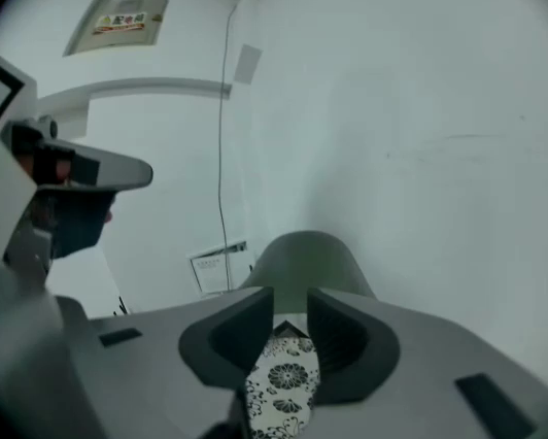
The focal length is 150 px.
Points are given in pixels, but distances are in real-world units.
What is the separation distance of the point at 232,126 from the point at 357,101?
2.014ft

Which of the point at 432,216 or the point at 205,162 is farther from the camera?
the point at 205,162

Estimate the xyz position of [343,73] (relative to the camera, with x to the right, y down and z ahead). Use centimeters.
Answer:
(19.1, -41.6, 31.4)

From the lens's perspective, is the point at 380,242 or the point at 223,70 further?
the point at 223,70

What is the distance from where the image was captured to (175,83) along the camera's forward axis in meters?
0.506

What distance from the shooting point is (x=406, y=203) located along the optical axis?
0.295 meters

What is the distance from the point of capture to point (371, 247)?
396 mm

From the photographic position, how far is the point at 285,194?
2.133 feet

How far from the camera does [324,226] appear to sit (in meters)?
0.520

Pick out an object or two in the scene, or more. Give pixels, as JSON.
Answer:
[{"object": "cushion", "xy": [279, 393]}]

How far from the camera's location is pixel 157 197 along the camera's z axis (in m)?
0.572

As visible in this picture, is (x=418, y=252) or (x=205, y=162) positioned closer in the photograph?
(x=418, y=252)

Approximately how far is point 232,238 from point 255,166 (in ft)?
1.279

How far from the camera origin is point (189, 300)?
68.3 centimetres

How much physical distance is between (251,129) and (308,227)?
570mm

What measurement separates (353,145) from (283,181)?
329 mm

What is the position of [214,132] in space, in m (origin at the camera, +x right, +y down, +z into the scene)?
(-0.292, -0.415, 0.672)

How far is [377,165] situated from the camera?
13.05 inches
